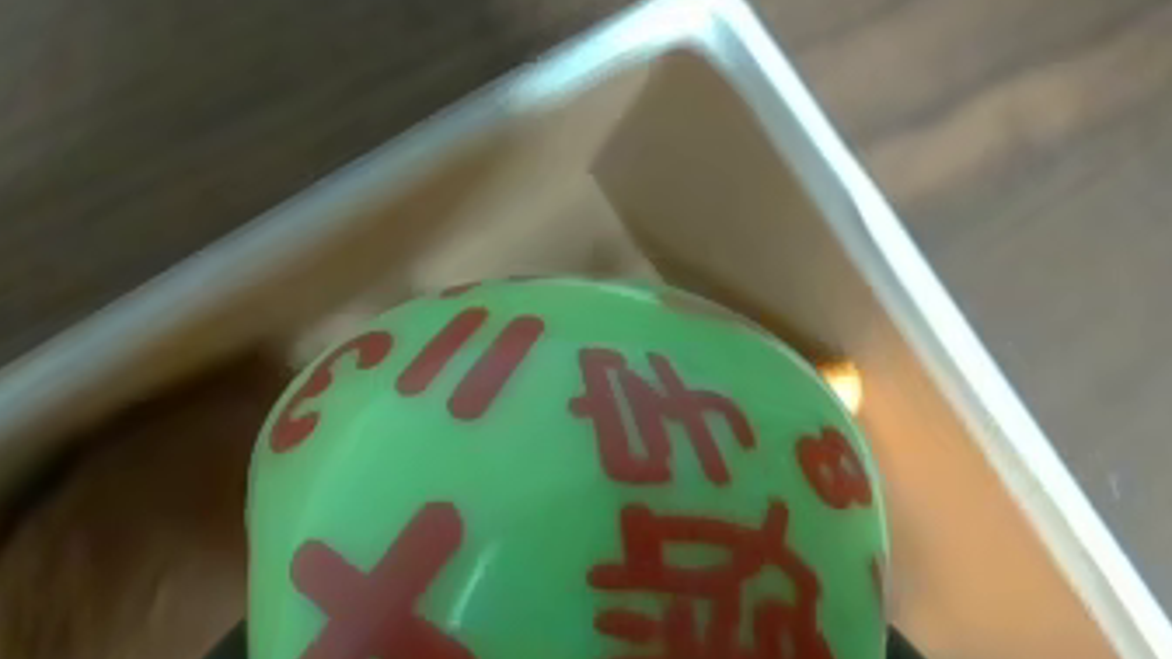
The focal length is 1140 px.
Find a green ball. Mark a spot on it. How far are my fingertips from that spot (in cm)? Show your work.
Where the fingertips would meet: pixel (533, 645), depth ≈ 9.5 cm
Green ball: pixel (573, 503), depth ≈ 6.9 cm
Ahead = object depth - fingertip depth = 6.9 - 9.5 = -2.6 cm
Right of the fingertips ≈ 0.3 cm
Down from the fingertips ≈ -1.8 cm
Total distance = √(ahead² + right² + down²) = √((-2.6)² + 0.3² + (-1.8)²) = 3.2 cm
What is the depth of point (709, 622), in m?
0.067
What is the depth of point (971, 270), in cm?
24.4
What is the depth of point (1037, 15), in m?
0.255
